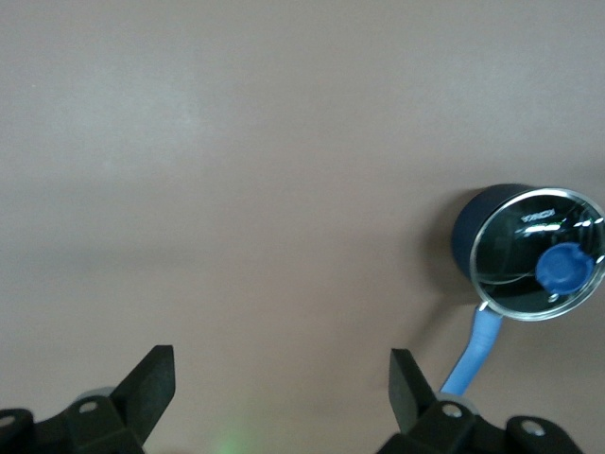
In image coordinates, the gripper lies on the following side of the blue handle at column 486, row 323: left.
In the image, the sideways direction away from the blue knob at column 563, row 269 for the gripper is left.
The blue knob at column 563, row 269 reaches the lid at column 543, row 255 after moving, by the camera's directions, 2.8 centimeters left, 1.5 centimeters up and 0.7 centimeters back.
